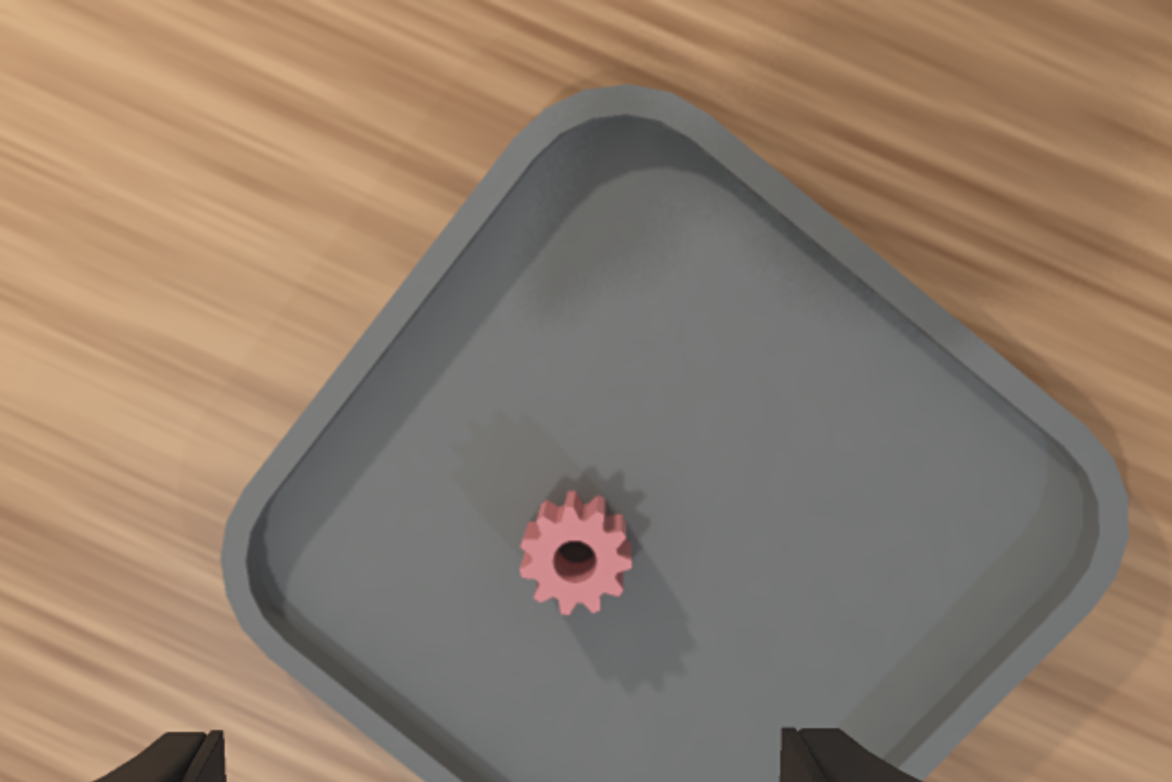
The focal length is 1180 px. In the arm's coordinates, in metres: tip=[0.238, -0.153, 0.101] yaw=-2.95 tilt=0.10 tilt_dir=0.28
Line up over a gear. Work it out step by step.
Gear: pixel (576, 574)
Going straight down, the gripper lands at: (551, 538)
Gap right in the image: about 0.005 m
Gap up in the image: about -0.011 m
Image right, in the arm's axes = (cos(yaw), sin(yaw)) = (cos(-2.95), sin(-2.95)) = (-0.982, -0.190)
Image up, in the arm's axes = (-sin(yaw), cos(yaw)) = (0.190, -0.982)
Move = gap right * image right + gap up * image up = 0.005 * (-0.982, -0.190) + (-0.011) * (0.190, -0.982) = (-0.007, 0.010) m
New position = tip + move = (0.238, -0.153) + (-0.007, 0.010) = (0.231, -0.143) m
Length of the move = sqrt((-0.007)^2 + 0.010^2) = 0.012 m
Lined up to begin with (within 0.02 m)? 0.012 < 0.02, so yes
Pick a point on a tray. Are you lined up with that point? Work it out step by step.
Tray: pixel (732, 463)
Going straight down, the gripper lands at: (551, 538)
Gap right in the image: about 0.043 m
Gap up in the image: about 0.015 m
Image right, in the arm's axes = (cos(yaw), sin(yaw)) = (cos(-2.95), sin(-2.95)) = (-0.982, -0.190)
Image up, in the arm's axes = (-sin(yaw), cos(yaw)) = (0.190, -0.982)
Move = gap right * image right + gap up * image up = 0.043 * (-0.982, -0.190) + 0.015 * (0.190, -0.982) = (-0.039, -0.023) m
New position = tip + move = (0.238, -0.153) + (-0.039, -0.023) = (0.199, -0.176) m
Length of the move = sqrt((-0.039)^2 + (-0.023)^2) = 0.045 m
Lined up (within 0.02 m)? 0.045 >= 0.02, so no
